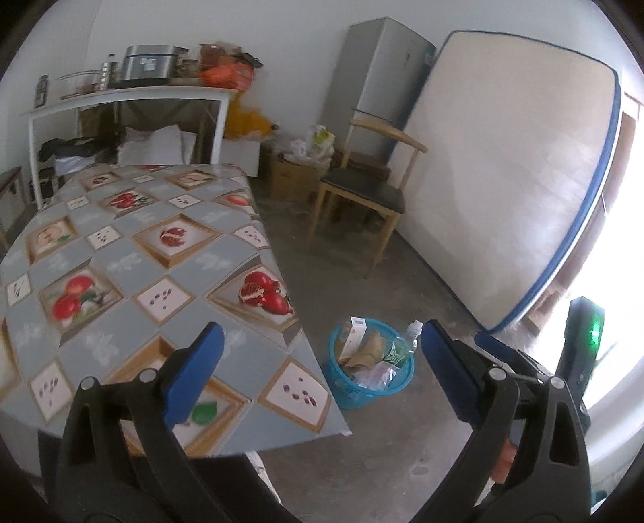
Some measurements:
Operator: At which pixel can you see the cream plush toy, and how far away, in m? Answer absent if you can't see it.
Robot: absent
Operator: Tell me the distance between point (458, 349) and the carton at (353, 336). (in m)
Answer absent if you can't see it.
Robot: Approximately 0.607 meters.
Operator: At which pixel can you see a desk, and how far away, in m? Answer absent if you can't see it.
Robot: (132, 257), 0.303 meters
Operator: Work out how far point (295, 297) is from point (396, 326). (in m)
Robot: 0.456 meters or so.
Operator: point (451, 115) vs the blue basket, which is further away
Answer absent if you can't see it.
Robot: point (451, 115)
